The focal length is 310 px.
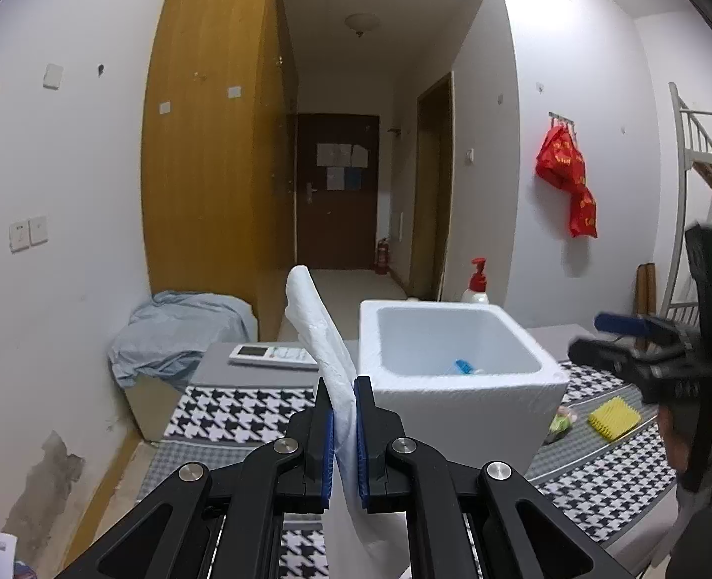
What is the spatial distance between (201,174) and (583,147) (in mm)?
2039

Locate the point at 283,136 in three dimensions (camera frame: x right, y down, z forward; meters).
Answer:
(-0.595, -1.306, 2.327)

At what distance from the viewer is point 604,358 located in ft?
0.454

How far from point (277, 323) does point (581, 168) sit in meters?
2.199

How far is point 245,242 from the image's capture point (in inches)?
53.19

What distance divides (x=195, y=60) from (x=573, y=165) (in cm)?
191.0

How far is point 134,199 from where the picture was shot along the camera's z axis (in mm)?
1136

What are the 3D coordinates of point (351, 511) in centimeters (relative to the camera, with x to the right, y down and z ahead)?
(-0.1, 7.8, 8.8)

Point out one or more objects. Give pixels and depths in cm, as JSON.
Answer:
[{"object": "white towel", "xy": [326, 358], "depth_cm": 10.7}, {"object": "houndstooth tablecloth", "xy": [241, 415], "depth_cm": 37.6}]

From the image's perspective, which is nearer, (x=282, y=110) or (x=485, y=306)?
(x=485, y=306)

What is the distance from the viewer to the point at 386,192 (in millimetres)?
3820

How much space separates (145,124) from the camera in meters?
1.083

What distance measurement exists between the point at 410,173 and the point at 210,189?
2262 mm

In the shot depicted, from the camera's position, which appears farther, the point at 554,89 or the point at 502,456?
the point at 554,89

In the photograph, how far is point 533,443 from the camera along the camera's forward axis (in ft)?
0.704

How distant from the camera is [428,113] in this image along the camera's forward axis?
2481 mm

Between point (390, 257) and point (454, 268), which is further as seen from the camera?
point (390, 257)

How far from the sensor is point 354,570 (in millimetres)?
74
